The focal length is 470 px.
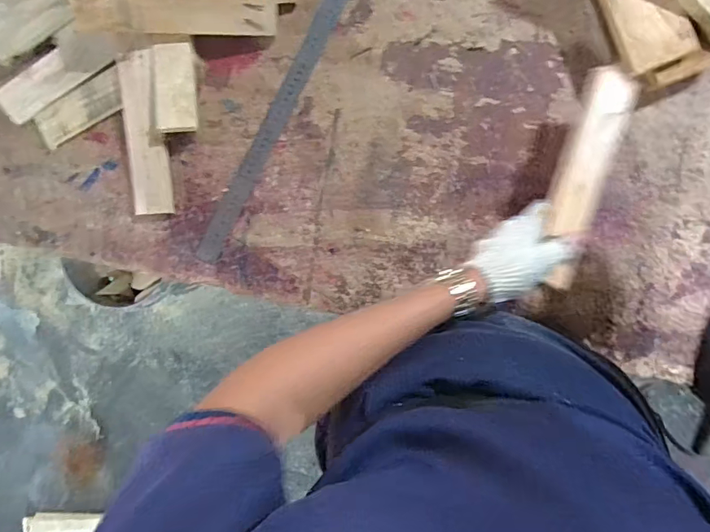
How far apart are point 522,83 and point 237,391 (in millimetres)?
487

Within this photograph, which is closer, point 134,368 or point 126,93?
point 126,93

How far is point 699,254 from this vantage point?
0.568 metres

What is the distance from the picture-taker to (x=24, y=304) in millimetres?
1369

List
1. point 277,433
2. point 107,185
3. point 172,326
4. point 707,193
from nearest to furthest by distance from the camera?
point 277,433
point 707,193
point 107,185
point 172,326

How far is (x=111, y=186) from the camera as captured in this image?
2.113ft

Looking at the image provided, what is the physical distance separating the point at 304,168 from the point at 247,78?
5.38 inches

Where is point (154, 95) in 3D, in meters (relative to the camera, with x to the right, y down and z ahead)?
(-0.254, -0.215, 0.598)

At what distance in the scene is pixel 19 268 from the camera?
55.20 inches

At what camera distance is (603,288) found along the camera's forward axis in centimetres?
58.8

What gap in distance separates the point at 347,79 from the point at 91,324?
1169 millimetres

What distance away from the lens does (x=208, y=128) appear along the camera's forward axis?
627mm

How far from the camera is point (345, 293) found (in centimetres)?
62.9

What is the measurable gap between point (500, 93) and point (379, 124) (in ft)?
0.508

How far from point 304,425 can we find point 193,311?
3.532 ft

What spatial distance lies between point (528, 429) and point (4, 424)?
1.742 metres

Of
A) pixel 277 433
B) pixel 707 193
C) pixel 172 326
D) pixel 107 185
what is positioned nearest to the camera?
pixel 277 433

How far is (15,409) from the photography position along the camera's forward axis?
148.6 cm

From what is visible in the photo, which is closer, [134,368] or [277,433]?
[277,433]

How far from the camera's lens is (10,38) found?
0.605m

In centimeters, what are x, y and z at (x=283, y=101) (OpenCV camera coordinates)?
(-9.2, -21.4, 61.3)

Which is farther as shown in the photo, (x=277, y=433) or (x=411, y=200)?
(x=411, y=200)

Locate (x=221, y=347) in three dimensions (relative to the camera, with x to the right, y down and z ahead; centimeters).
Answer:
(-40.2, 24.6, 142.8)
